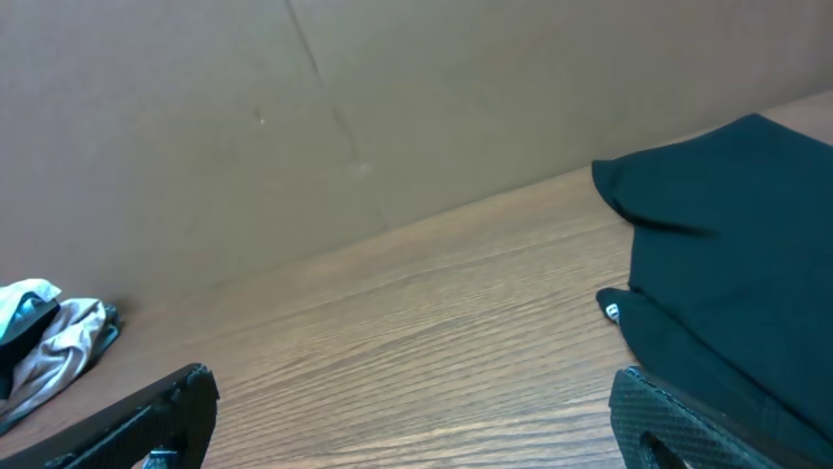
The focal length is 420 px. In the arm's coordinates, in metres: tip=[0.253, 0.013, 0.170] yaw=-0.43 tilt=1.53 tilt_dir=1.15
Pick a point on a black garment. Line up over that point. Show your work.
Black garment: at (721, 196)
Where the gripper would land: below the image
Gap right in the image ≈ 0.247 m
Gap up in the image ≈ 0.303 m
Image right, in the arm's axes = (cos(yaw), sin(yaw)) = (cos(-0.43), sin(-0.43)) = (0.909, -0.417)
Image up, in the arm's axes = (-sin(yaw), cos(yaw)) = (0.417, 0.909)
Move = gap right * image right + gap up * image up = 0.247 * (0.909, -0.417) + 0.303 * (0.417, 0.909) = (0.351, 0.172) m
Goal = tip + move = (0.253, 0.013) + (0.351, 0.172) = (0.604, 0.185) m
Distance to move = sqrt(0.351^2 + 0.172^2) = 0.391 m
Lined up before the move (within 0.02 m)? 0.391 >= 0.02, so no
